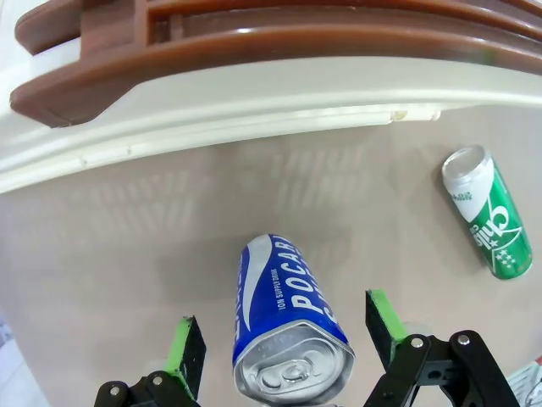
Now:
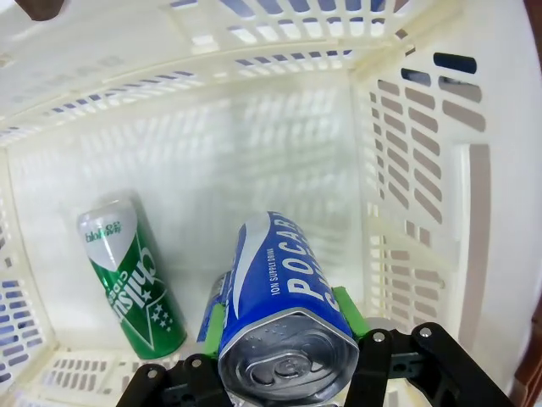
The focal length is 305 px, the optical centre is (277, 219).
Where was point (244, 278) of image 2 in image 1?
moved
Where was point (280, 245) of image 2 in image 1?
moved
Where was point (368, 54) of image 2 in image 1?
out of view
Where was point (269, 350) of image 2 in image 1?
moved
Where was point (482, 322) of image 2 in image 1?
out of view
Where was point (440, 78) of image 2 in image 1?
out of view
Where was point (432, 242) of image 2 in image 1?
out of view
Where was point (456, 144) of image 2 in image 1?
out of view
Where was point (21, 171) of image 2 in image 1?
out of view
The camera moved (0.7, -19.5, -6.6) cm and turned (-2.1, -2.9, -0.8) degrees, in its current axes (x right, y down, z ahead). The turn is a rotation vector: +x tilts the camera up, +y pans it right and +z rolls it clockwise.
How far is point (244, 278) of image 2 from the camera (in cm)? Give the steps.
In image 1: it moved, so can't triangulate
Estimated depth ≈ 13.2 cm
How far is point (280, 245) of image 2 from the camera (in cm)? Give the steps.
In image 1: it moved, so can't triangulate
Estimated depth ≈ 15.3 cm
